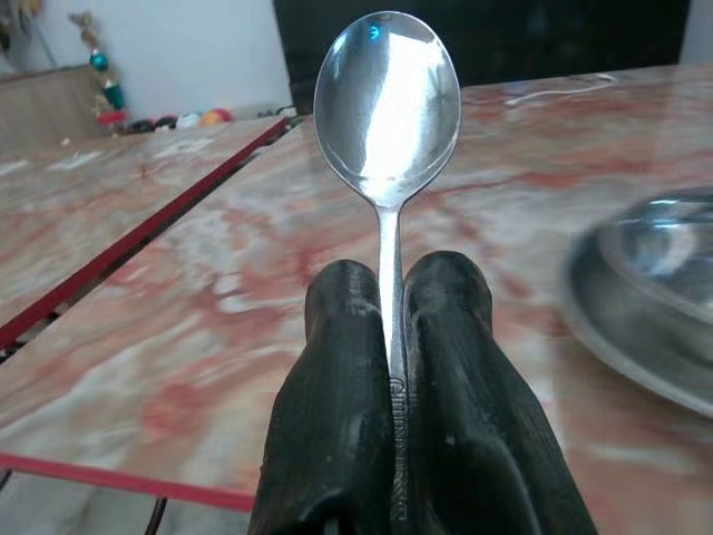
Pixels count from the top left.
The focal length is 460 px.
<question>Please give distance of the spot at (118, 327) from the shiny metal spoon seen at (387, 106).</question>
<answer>27.7 cm</answer>
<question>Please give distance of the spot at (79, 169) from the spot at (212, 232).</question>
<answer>52.0 cm</answer>
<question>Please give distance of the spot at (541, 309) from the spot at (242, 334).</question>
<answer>17.9 cm</answer>
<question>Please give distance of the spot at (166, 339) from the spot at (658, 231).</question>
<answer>29.6 cm</answer>
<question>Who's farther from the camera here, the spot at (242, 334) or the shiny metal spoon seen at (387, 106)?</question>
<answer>the spot at (242, 334)</answer>
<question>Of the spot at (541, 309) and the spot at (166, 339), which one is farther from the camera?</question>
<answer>the spot at (166, 339)</answer>
